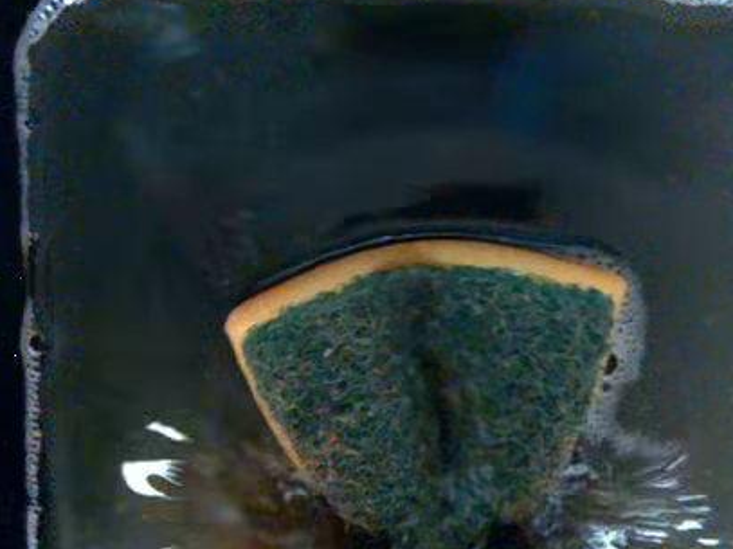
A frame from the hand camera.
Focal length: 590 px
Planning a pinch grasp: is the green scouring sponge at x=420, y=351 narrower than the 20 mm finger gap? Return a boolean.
false
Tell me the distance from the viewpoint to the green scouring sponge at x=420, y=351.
76 mm, roughly.
